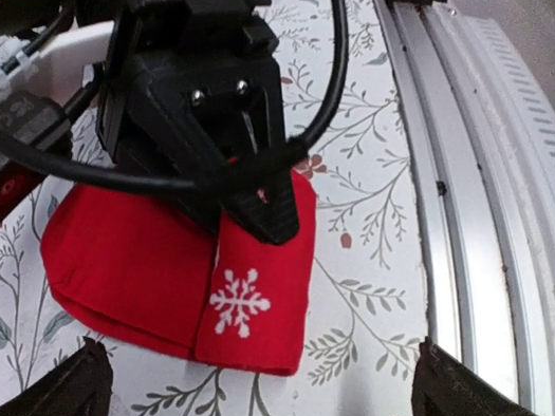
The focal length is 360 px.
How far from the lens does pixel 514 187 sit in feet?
0.581

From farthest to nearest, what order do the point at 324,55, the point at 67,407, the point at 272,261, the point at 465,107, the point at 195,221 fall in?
1. the point at 324,55
2. the point at 465,107
3. the point at 195,221
4. the point at 272,261
5. the point at 67,407

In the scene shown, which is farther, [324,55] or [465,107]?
[324,55]

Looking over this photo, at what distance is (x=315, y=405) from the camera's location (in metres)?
0.128

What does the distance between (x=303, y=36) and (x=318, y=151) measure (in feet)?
0.426

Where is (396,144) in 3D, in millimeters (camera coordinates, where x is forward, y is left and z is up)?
(201, -70, 37)

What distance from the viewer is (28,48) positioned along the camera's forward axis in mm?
96

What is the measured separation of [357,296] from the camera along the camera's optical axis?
0.501 ft

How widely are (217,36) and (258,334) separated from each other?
0.110 m

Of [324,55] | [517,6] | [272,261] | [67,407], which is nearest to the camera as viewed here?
[67,407]

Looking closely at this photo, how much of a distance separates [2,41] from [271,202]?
47.5 centimetres

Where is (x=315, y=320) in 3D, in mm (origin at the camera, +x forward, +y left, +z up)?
(148, -16, -48)

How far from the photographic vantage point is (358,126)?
0.210m

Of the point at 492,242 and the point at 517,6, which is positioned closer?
the point at 492,242

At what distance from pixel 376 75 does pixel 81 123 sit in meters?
0.216

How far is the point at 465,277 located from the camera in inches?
6.04

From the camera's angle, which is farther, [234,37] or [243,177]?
[234,37]

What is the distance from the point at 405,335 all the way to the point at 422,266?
34 millimetres

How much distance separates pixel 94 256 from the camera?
15.2cm

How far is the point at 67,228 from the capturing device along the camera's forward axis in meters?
0.151

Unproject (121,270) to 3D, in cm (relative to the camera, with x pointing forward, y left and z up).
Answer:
(15.1, 7.0, -2.9)

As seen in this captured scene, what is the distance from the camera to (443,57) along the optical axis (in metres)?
0.250

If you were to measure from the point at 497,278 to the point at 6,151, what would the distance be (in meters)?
0.196
